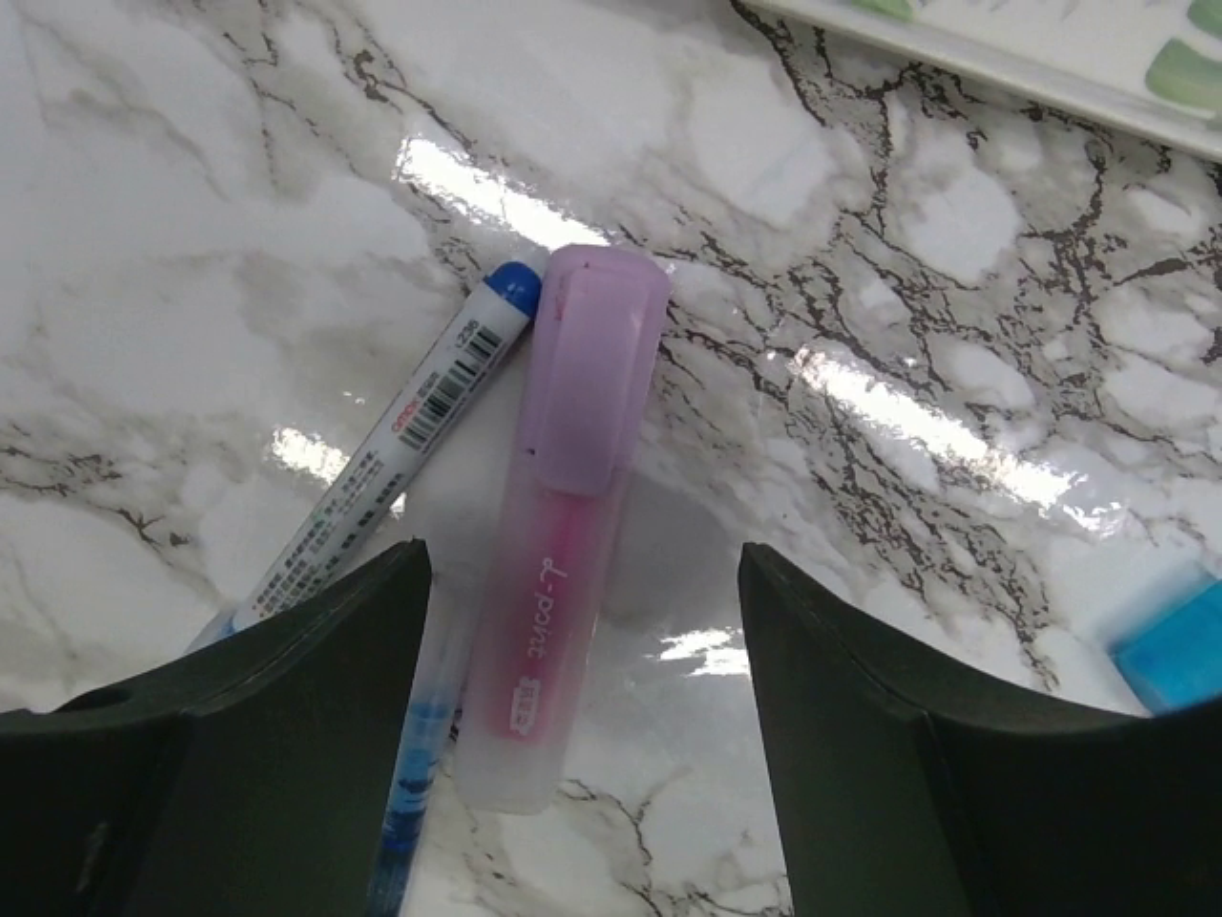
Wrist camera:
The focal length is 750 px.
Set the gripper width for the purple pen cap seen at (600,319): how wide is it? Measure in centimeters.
2.2 cm
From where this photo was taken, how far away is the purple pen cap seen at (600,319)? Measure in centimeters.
13.7 cm
